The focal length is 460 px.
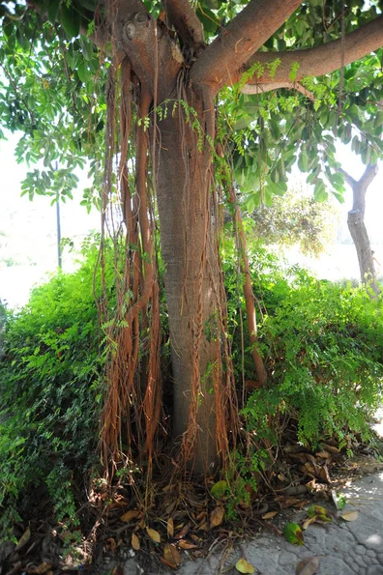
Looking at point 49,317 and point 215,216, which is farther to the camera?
point 49,317

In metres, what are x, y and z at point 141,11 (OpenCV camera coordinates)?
(-0.24, -1.31, 2.18)

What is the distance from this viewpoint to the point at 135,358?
2372 mm

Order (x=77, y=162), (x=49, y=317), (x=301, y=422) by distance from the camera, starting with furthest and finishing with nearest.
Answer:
(x=77, y=162) > (x=49, y=317) > (x=301, y=422)

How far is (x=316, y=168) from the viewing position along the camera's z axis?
12.3 feet

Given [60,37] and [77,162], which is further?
[77,162]

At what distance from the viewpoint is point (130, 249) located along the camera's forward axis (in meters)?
2.37

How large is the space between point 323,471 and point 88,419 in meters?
1.35

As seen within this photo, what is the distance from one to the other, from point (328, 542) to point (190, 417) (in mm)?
845

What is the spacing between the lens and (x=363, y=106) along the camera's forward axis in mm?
3388

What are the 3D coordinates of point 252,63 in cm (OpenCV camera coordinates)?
(33, -121, 250)

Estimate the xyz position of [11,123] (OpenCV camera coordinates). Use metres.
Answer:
(-1.62, -1.48, 4.16)

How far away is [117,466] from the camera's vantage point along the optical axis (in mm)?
2420

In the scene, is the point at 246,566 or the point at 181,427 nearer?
the point at 246,566

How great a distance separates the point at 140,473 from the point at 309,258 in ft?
32.2

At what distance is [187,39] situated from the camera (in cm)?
241

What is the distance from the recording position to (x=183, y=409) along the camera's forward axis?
8.26 feet

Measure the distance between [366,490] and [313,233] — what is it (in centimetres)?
952

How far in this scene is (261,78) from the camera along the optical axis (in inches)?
99.8

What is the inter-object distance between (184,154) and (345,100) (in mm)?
1743

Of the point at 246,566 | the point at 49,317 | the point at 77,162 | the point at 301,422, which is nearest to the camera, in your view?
the point at 246,566

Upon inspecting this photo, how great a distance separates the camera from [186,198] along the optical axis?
7.64ft

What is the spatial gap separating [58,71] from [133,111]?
161 centimetres
